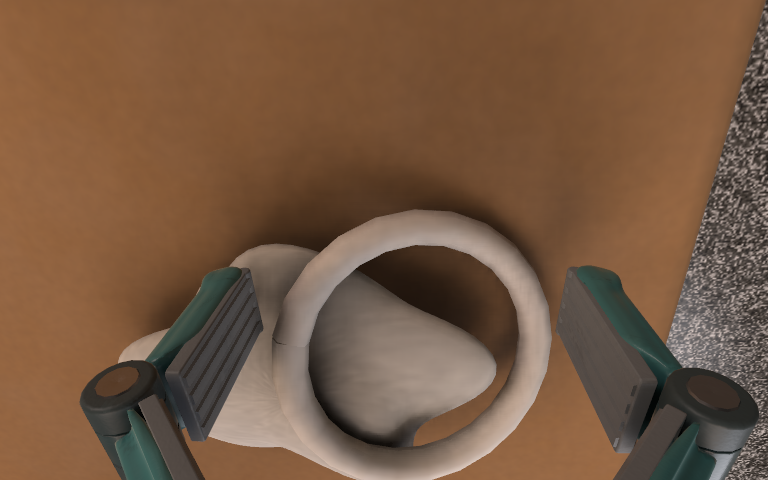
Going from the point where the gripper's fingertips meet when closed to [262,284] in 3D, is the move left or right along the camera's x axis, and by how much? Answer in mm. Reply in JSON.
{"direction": "left", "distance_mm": 49}

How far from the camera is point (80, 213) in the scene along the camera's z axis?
161 millimetres

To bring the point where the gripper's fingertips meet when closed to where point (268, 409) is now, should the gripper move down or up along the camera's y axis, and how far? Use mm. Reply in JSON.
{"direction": "down", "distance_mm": 45}

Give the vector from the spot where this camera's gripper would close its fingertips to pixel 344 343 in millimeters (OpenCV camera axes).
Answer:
(-20, 18, 13)

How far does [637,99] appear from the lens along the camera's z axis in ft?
0.425

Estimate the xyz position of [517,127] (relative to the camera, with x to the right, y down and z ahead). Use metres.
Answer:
(0.042, -0.036, 0.136)

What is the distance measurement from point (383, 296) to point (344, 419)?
48mm

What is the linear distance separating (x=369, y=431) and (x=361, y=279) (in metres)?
0.057

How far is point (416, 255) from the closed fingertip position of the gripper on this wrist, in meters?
0.028

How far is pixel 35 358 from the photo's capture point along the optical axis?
0.652ft

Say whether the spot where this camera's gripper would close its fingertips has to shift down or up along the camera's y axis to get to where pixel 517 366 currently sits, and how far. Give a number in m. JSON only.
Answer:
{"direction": "down", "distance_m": 0.029}

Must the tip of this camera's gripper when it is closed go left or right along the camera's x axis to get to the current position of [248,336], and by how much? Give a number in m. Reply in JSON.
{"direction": "left", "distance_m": 0.049}

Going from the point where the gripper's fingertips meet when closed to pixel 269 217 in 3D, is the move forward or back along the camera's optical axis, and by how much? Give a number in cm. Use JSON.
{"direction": "forward", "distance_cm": 2.1}

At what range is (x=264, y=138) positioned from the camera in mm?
143

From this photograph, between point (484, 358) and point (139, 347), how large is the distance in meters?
0.126

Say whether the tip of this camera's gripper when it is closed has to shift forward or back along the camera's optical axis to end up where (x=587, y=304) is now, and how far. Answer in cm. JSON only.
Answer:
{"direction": "back", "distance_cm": 2.3}

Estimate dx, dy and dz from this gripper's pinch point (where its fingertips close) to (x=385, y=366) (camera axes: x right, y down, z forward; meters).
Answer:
(-0.006, 0.025, 0.013)

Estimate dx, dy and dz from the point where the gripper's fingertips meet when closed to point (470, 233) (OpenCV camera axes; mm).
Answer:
(22, -21, 5)

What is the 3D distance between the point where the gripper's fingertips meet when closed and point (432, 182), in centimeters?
4.1

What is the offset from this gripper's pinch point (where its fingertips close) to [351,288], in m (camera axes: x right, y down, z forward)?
(-0.018, -0.002, 0.010)
